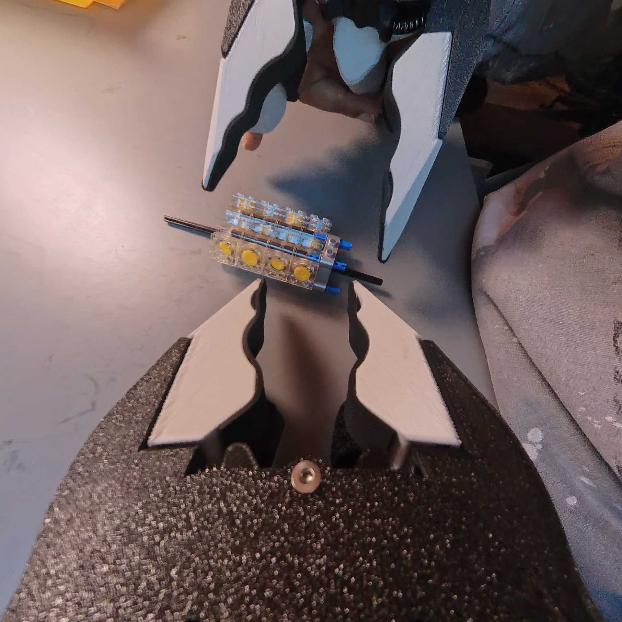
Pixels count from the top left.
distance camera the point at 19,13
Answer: About 9.0 in.
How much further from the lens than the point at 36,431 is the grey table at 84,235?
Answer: About 1.6 in.
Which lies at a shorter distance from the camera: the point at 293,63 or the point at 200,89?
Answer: The point at 293,63.
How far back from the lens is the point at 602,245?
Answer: About 5.1 in.
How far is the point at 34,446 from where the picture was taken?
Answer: About 4.9 in.
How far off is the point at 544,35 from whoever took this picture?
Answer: About 7.1 in.
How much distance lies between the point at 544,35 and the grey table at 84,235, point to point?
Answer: About 13.3 in.
